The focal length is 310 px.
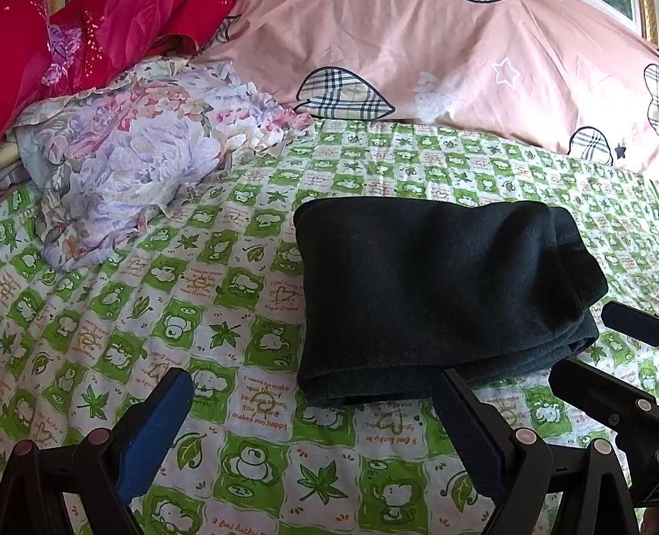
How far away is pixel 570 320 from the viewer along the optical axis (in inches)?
6.72

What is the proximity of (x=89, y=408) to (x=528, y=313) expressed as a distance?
306 millimetres

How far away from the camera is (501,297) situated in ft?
0.59

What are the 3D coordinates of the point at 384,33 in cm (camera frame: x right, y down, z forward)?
(10.1, -40.8, 42.5)

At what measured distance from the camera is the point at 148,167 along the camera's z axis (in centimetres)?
32.1

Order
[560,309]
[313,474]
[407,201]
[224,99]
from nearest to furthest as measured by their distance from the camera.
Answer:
[313,474], [560,309], [407,201], [224,99]

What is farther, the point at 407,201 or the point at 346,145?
the point at 346,145

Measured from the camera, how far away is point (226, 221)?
12.66 inches

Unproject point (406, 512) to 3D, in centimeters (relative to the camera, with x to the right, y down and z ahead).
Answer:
(4.4, 12.9, 12.4)

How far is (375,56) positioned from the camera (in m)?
0.45

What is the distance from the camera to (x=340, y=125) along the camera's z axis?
51.5 centimetres

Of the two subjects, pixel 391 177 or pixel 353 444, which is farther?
pixel 391 177

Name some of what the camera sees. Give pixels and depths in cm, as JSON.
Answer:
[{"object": "bed", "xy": [238, 449], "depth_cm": 15.1}]

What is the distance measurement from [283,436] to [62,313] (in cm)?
23.6

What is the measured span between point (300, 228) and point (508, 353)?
0.17 metres

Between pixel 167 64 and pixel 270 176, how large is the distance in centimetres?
34.9

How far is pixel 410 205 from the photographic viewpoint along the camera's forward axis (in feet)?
0.76

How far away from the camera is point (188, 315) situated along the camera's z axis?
232mm
